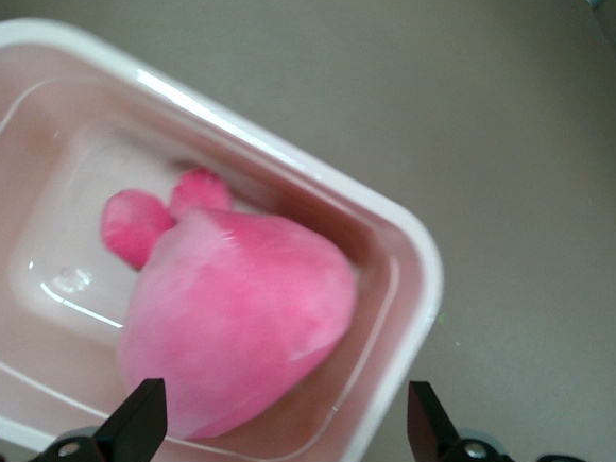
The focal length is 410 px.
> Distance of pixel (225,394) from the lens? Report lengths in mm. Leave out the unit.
259
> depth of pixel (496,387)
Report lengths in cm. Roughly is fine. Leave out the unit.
45
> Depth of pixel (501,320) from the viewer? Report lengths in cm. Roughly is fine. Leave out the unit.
44
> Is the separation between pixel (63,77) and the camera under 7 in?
Nope.
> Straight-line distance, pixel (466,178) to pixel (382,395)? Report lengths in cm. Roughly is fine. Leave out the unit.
26
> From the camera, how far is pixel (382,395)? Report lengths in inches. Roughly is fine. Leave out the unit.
11
